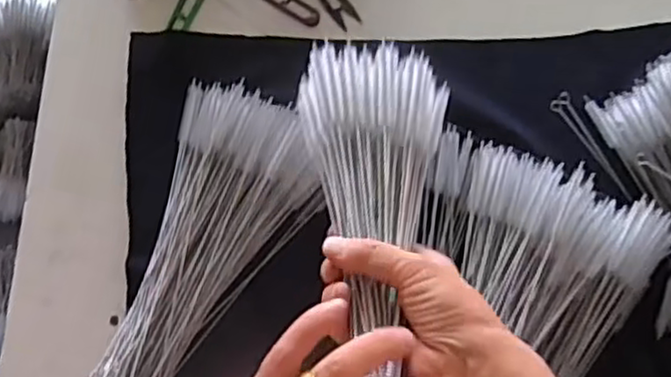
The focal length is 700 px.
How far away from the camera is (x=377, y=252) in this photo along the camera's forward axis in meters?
0.405

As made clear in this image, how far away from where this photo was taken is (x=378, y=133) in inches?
18.39

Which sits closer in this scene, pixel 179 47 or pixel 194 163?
pixel 194 163

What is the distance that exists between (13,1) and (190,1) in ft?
1.387

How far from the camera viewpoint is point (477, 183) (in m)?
0.691

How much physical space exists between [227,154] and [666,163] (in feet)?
1.381

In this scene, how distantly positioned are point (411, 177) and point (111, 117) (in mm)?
391

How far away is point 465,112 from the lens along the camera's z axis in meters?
0.753

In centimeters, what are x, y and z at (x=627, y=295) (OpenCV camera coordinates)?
(25.4, 9.2, 64.6)

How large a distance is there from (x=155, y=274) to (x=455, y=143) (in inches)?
12.69

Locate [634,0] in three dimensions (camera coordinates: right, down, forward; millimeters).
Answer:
(328, -209, 783)

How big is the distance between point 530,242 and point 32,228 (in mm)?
478

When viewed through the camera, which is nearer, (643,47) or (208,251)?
(208,251)

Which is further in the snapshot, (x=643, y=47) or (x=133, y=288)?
(x=643, y=47)

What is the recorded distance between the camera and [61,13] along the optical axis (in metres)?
0.752

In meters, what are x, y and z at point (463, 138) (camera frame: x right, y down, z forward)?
(0.128, -0.053, 0.721)

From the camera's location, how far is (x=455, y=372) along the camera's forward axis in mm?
379

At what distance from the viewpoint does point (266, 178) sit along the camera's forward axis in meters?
0.666

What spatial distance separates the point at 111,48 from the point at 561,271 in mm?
511

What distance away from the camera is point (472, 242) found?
677mm

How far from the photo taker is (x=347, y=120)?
472 millimetres
